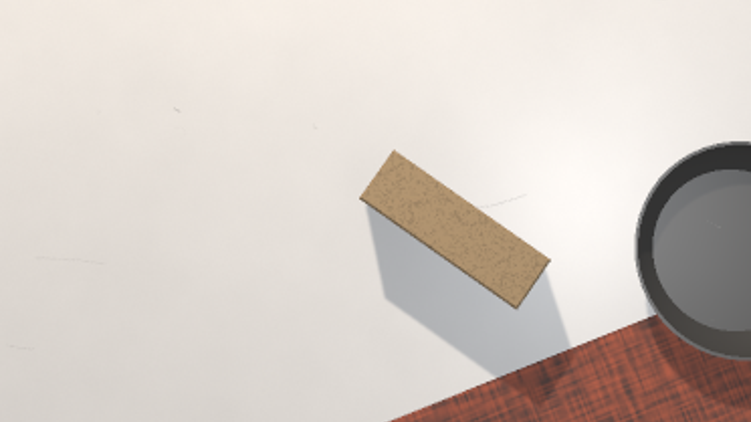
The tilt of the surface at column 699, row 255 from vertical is 90°.
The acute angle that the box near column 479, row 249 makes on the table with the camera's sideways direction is 35°.
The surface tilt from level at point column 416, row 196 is 0°.
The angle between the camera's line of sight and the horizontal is 85°.
